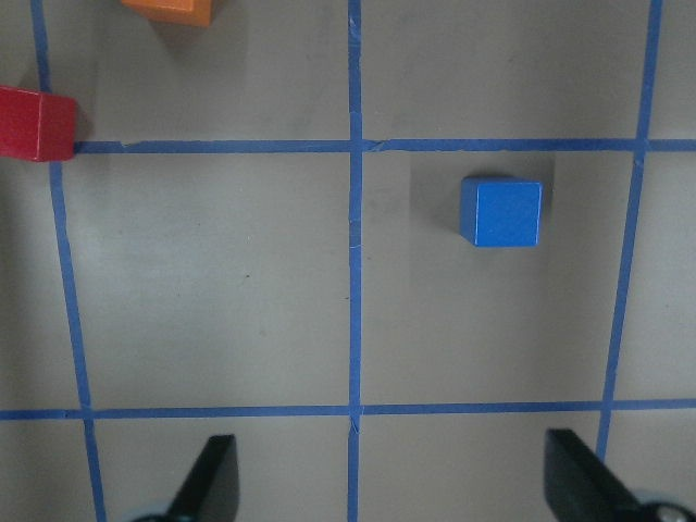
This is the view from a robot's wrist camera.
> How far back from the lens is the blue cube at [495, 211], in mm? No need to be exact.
The blue cube at [495, 211] sits about 377 millimeters away.
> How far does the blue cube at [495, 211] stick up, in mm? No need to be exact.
I'd say 52 millimeters.
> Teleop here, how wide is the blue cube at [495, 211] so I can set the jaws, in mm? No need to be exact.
62 millimeters, roughly.
